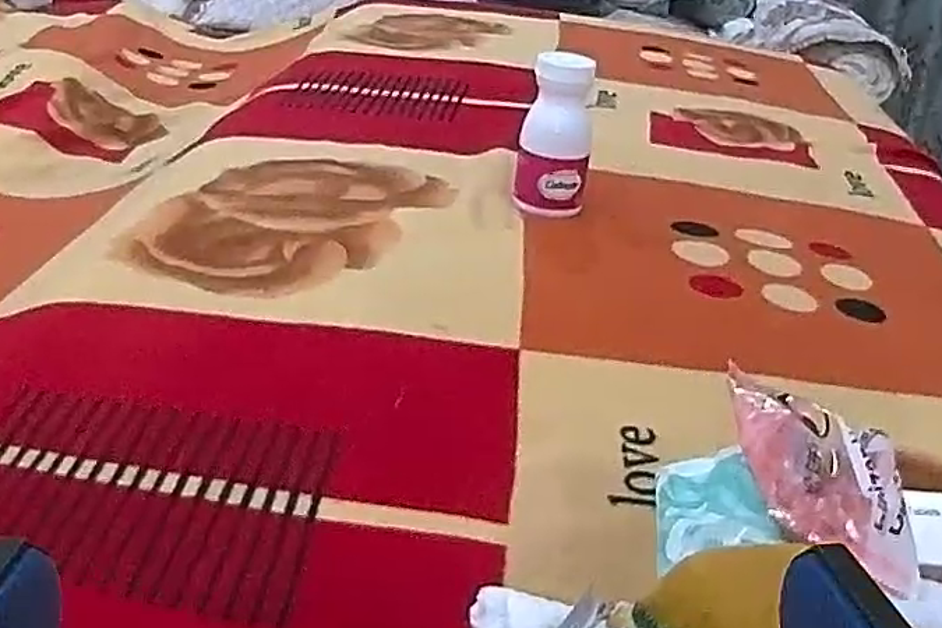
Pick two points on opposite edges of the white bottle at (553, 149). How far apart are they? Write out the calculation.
True size ≈ 10.9 cm
Edge pixels: (544, 215), (568, 52)
Size in the image = √((568 − 544)² + (215 − 52)²) = 165 px
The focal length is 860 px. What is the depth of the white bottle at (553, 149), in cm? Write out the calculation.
Depth = focal length × true size / size in the image = 860 × 10.9 / 165 = 56.8 cm
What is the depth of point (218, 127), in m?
0.671
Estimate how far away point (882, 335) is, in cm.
47.0
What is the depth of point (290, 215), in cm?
53.6
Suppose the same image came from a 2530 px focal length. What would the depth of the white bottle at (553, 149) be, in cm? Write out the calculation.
Depth = focal length × true size / size in the image = 2530 × 10.9 / 165 = 167.1 cm
